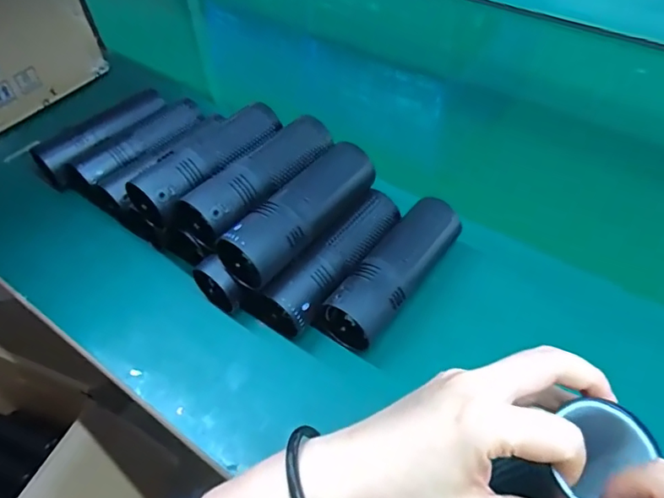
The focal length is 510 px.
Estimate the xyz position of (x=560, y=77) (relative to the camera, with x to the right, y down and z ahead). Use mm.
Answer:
(904, -680, 2012)

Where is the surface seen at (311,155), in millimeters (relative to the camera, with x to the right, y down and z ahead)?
(-20, -90, 488)

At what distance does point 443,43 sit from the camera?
1.973 metres

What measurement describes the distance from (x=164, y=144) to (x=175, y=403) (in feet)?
1.042

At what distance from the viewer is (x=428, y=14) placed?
6.378ft

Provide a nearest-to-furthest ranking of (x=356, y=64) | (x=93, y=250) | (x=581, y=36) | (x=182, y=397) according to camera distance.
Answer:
(x=182, y=397), (x=93, y=250), (x=581, y=36), (x=356, y=64)

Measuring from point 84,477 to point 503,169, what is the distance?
70.25 inches

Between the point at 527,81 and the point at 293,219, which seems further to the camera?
the point at 527,81

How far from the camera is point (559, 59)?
198.0 cm

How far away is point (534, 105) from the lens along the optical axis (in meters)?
2.030

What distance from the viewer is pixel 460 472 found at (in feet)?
0.727

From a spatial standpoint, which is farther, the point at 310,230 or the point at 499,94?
the point at 499,94

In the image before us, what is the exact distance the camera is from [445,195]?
2098 millimetres

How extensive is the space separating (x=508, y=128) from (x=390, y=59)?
560 millimetres

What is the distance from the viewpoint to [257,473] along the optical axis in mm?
267

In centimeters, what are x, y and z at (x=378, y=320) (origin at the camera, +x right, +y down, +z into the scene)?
(4.0, 6.1, 43.2)

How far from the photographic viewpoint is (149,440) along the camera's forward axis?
73.7cm

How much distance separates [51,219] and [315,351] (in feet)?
1.207

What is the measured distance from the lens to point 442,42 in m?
1.975

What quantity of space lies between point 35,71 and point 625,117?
1980mm

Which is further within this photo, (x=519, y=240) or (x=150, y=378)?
(x=519, y=240)

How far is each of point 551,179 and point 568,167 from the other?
0.253 ft

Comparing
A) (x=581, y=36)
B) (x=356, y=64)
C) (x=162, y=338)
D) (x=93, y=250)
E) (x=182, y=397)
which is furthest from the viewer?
(x=356, y=64)
